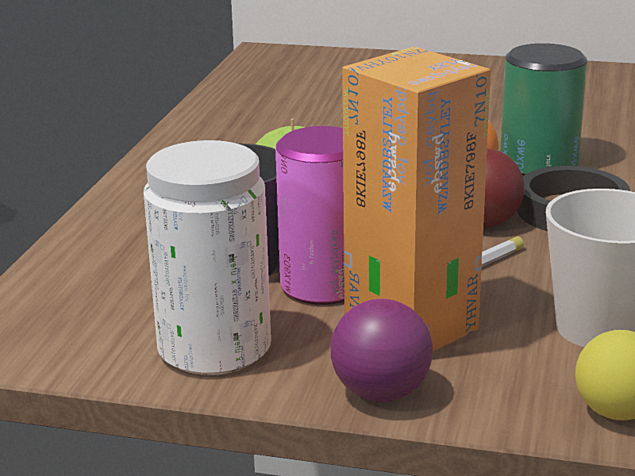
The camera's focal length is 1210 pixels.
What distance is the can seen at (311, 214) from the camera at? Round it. The camera is 0.87 meters from the can seen at (311, 214).
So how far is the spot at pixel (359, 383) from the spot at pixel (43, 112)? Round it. About 2.70 meters, straight-line.
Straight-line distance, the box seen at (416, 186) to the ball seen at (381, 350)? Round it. About 0.11 meters apart.
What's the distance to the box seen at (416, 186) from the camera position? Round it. Looks like 0.78 meters.
